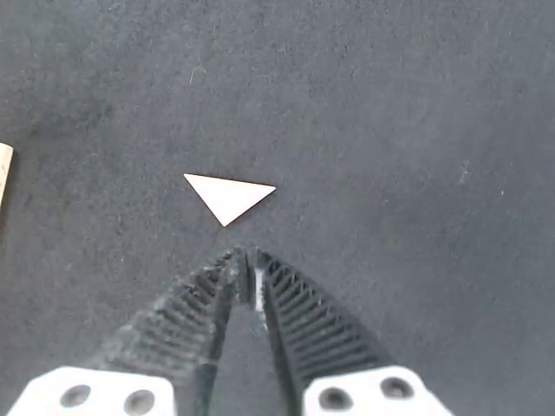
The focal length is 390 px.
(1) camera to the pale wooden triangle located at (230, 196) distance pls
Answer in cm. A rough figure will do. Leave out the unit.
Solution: 22
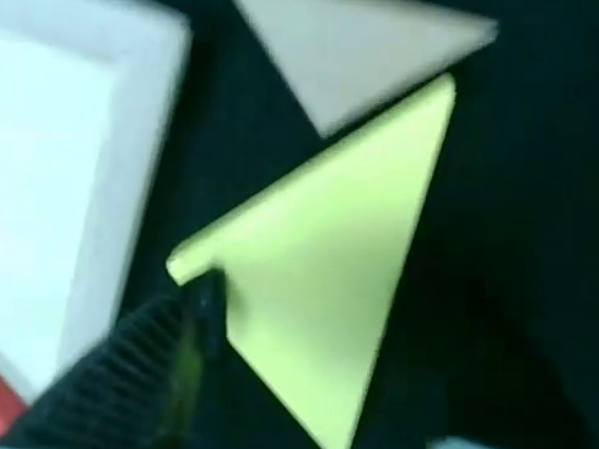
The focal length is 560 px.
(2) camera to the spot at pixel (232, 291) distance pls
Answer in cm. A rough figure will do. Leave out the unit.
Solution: 12
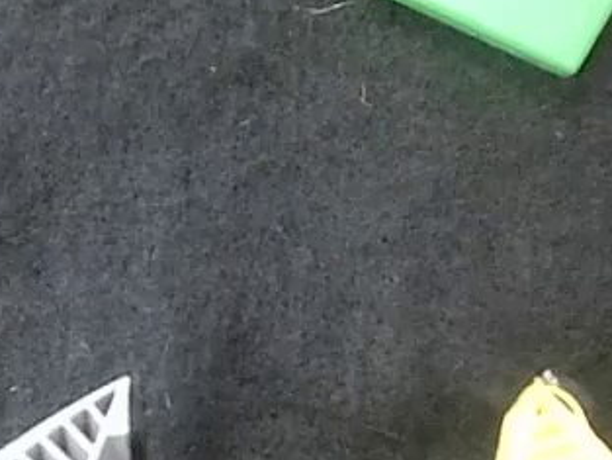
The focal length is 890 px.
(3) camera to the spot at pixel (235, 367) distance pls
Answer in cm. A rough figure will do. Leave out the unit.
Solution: 13
